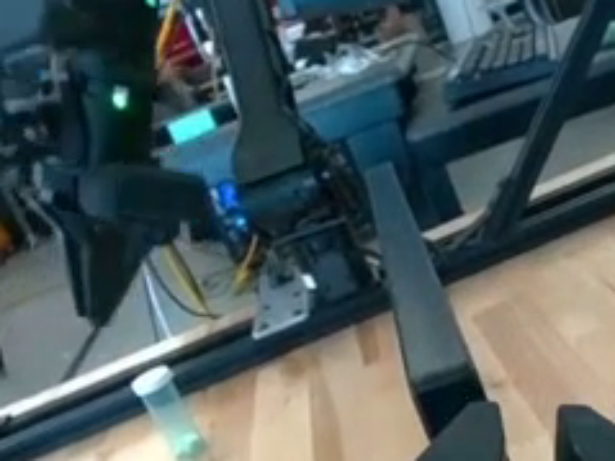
| white cap pixel | 153,382 |
| camera range to the surface at 284,230 | 703 mm. |
| more distant of the surface at 176,300 / the surface at 541,369 | The surface at 176,300. |
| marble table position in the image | No marble table visible. |
